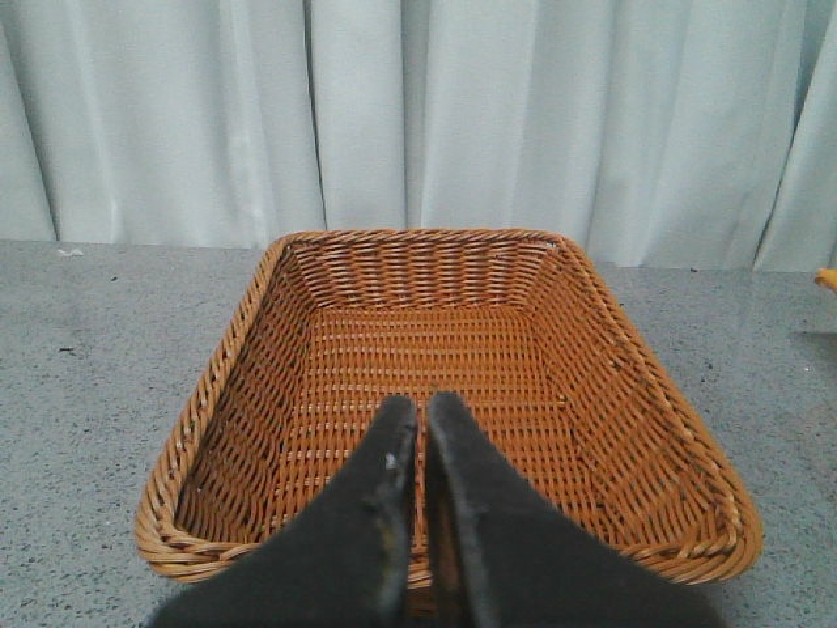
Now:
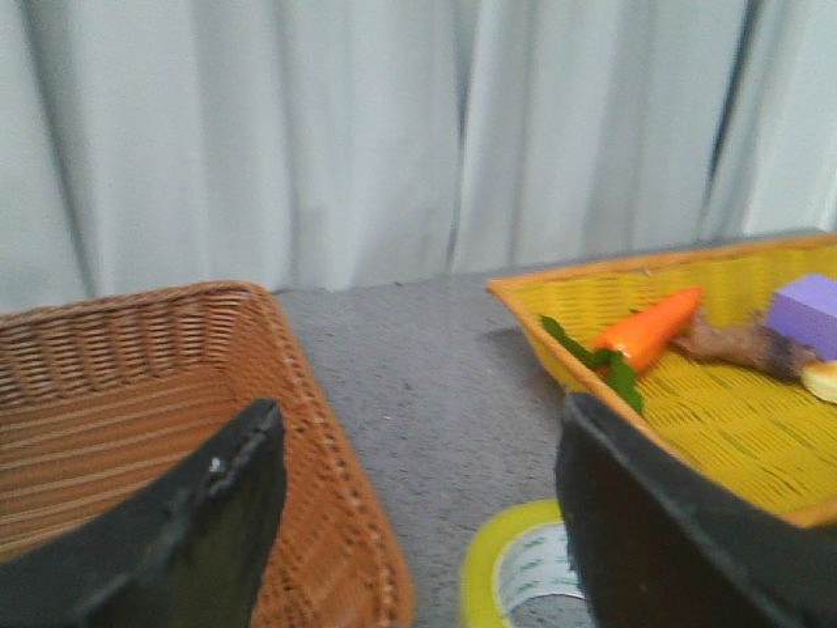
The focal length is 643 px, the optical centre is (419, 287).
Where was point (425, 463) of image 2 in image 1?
[732, 438]
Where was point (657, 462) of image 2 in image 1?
on the gripper
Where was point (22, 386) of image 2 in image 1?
[360, 293]
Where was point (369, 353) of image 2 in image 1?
[664, 328]
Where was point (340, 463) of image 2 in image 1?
[667, 397]
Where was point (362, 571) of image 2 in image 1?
[695, 495]
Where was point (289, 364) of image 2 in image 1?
[603, 307]
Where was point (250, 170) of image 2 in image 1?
[567, 135]
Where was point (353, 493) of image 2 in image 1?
[684, 425]
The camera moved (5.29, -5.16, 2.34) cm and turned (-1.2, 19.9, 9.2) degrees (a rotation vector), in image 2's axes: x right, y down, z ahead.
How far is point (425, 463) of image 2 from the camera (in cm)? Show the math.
In image 1: (732, 438)
Lens distortion: small
Without the rotation = (732, 438) rotated by (1.2, -19.9, -9.2) degrees = (504, 380)
Disparity in y = 380 − 463 = -83 px
Pixels from centre = 380 − 287 = 93 px
Depth = (focal length × move down − pixels from centre × move ahead) ÷ disparity = (643 × (-5.16) − 93 × 2.34) ÷ (-83) = (-3317.88 − 217.62) ÷ (-83) = -3535.5 ÷ (-83) = 42.6 cm
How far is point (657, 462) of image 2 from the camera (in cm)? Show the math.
In image 1: it moves with the camera, so can't triangulate
Estimated depth ≈ 8.7 cm
